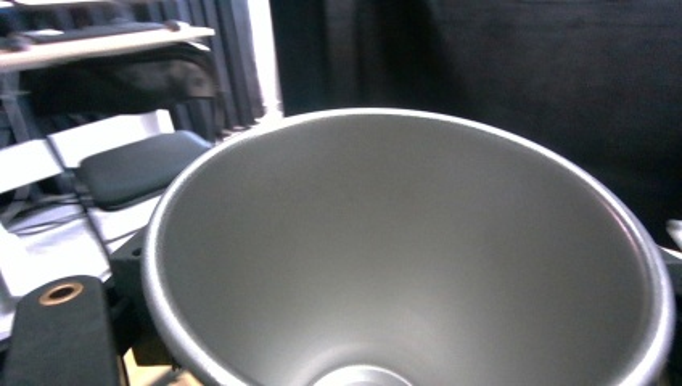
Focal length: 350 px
[INFO] d(the surface at [665, 188], the surface at [74, 20]): 2.360 meters.
[INFO] foreground pick, the surface at [143, 71] vs the surface at [486, 81]: The surface at [143, 71].
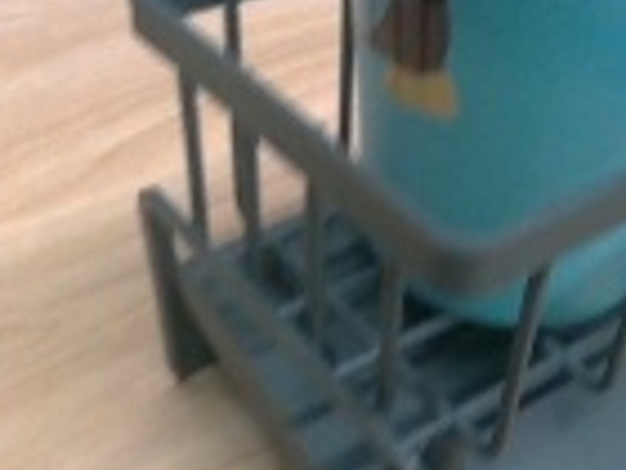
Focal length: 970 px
[INFO] d(the surface at [279, 333], the surface at [55, 38]): 0.248 meters.
[INFO] foreground pick, the surface at [20, 208] vs the surface at [279, 333]: The surface at [279, 333].
